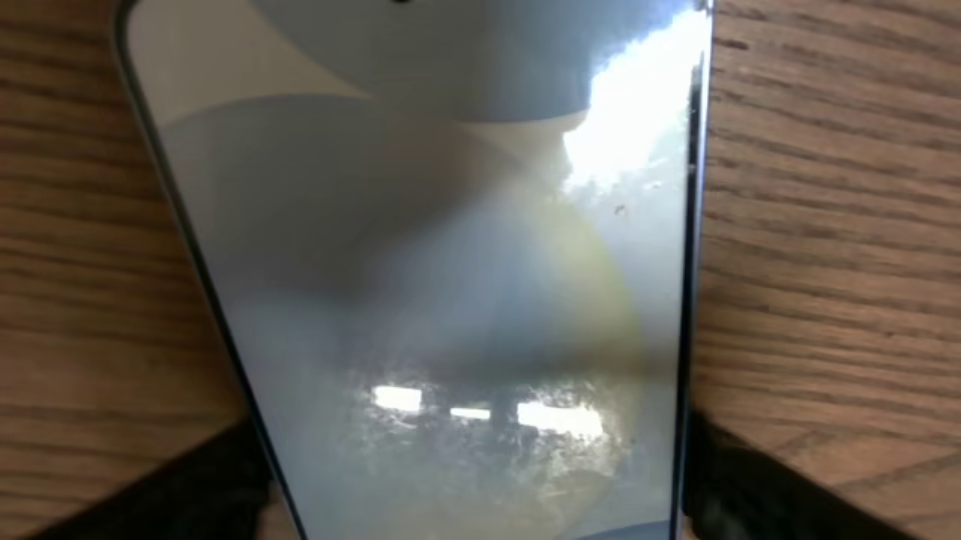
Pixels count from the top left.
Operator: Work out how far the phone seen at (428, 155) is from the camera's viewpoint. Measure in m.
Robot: ~0.065 m.
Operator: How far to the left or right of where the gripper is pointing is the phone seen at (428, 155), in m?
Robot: Left: 0.006 m.
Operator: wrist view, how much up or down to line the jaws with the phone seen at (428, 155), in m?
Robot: Up: 0.057 m.
